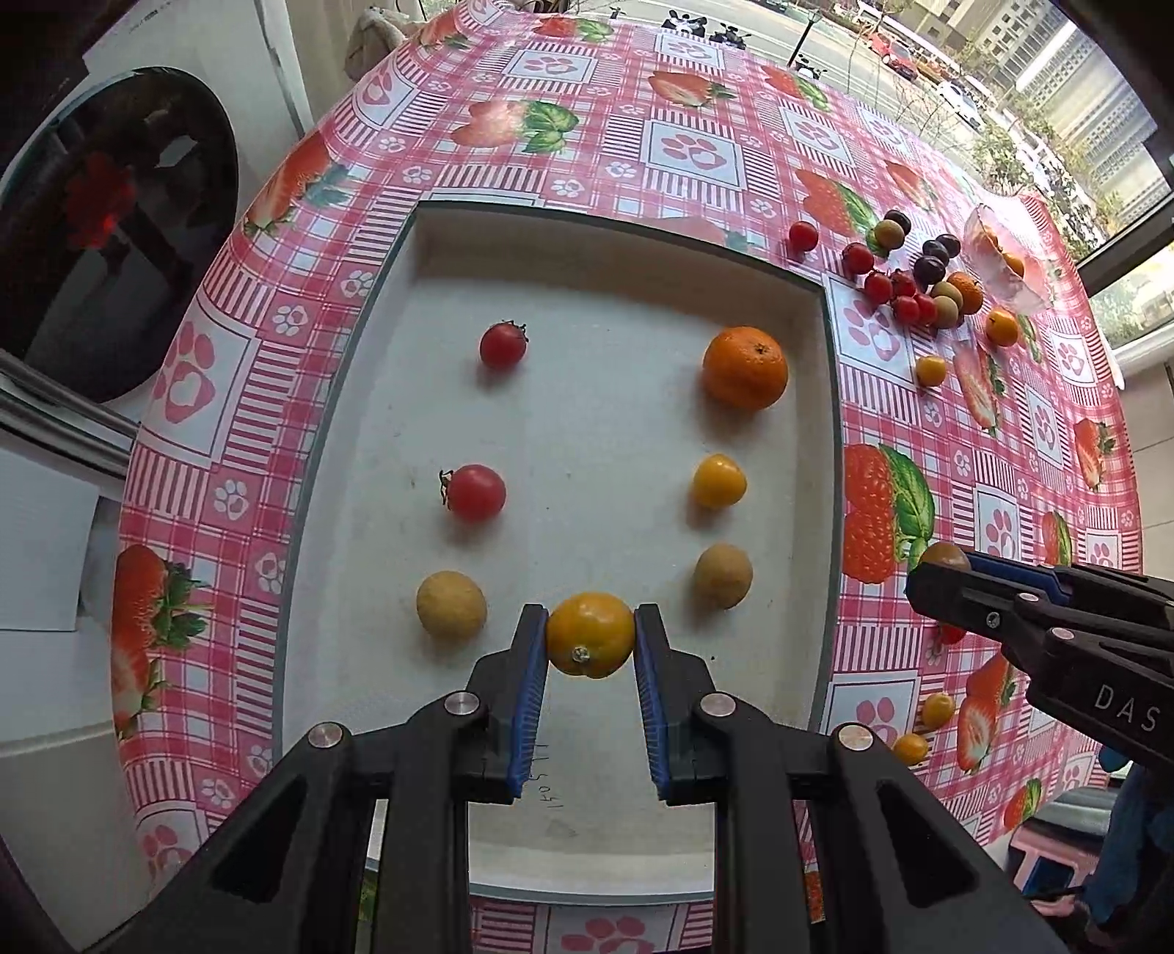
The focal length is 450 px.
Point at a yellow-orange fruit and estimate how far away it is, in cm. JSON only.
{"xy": [591, 635], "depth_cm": 10.8}
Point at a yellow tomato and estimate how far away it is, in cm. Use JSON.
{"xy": [720, 481], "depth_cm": 17.6}
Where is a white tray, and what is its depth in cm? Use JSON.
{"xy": [352, 439], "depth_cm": 17.7}
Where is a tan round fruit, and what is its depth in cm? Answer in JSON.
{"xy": [451, 605], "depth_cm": 15.2}
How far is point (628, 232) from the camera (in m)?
0.186
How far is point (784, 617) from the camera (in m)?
0.189
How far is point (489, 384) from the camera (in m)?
0.192
